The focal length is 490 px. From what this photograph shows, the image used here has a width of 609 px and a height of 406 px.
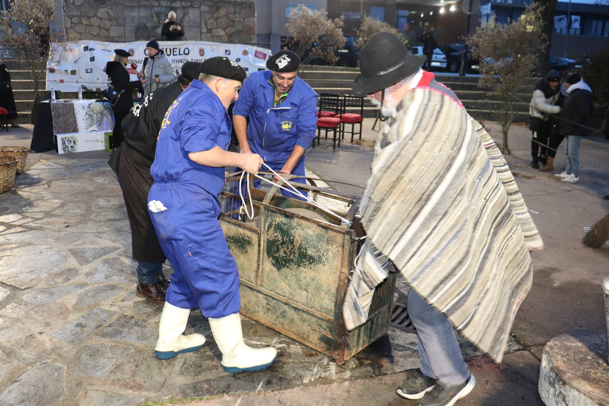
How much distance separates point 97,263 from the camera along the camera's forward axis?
489cm

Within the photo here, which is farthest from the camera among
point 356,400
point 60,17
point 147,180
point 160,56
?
point 60,17

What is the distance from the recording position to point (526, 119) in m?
16.0

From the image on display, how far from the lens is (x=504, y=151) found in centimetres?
1102

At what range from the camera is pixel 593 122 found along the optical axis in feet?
49.8

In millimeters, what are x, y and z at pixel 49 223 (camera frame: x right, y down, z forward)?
(-3091, 250, 5914)

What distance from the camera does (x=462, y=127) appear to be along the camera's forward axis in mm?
2416

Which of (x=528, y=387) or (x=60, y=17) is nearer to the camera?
(x=528, y=387)

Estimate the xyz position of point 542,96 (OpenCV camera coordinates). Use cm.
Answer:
(453, -203, 929)

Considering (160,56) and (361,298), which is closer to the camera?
(361,298)

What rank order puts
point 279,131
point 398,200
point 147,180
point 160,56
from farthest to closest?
point 160,56 → point 279,131 → point 147,180 → point 398,200

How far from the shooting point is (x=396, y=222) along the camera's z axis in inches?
96.2

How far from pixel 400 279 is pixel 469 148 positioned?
2.65m

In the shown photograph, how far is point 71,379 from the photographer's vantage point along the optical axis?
10.4ft

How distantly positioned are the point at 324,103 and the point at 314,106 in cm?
749

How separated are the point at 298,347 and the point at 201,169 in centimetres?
151

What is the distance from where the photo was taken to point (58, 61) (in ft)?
44.2

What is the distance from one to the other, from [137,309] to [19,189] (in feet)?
14.2

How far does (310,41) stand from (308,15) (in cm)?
91

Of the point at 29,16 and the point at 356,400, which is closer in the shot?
the point at 356,400

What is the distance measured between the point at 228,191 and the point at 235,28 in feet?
45.0

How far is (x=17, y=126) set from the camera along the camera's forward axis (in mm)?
12406

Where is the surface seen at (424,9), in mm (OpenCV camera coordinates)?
(8275, -13322, 33688)
